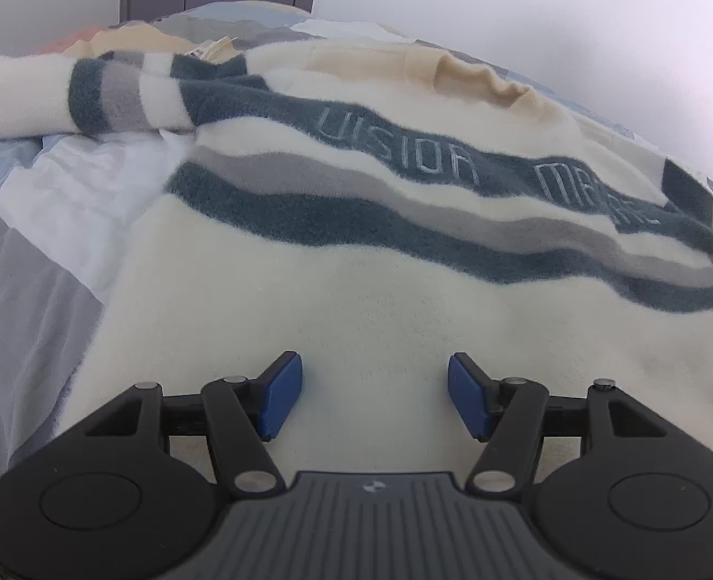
which is nearer, the patchwork bedspread at (37, 231) or pixel (621, 31)
The patchwork bedspread at (37, 231)

For this image, determine the depth of pixel (94, 146). A rough figure will do.
254 mm

Okay, the sweater at (377, 263) versus pixel (275, 78): which one's closer to the camera?
The sweater at (377, 263)

the camera and pixel (670, 501) less than 90 mm apart? Yes or no?
Yes

